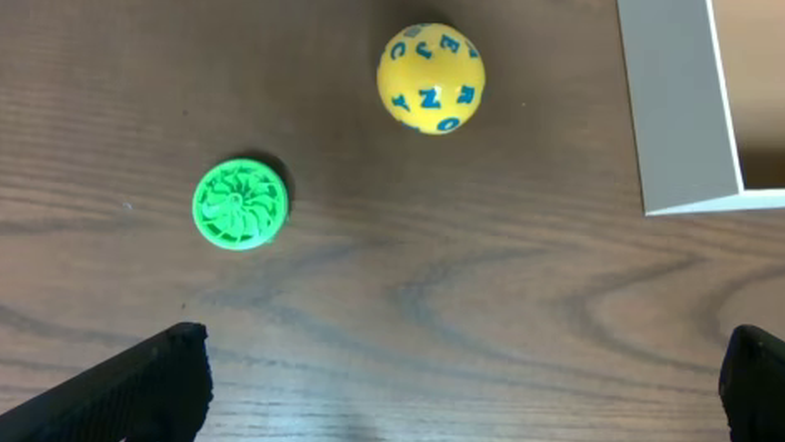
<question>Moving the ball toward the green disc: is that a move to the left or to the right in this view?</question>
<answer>left</answer>
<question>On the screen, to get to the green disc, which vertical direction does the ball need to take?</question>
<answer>down</answer>
